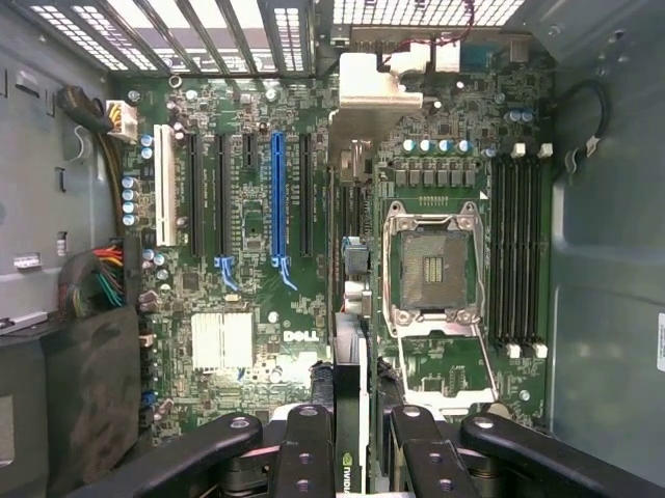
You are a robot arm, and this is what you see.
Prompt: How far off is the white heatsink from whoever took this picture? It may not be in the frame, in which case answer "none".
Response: Roughly 0.303 m from the viewpoint.

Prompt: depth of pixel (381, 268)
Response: Roughly 0.308 m.

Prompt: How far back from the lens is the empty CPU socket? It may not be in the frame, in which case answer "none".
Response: About 0.308 m.

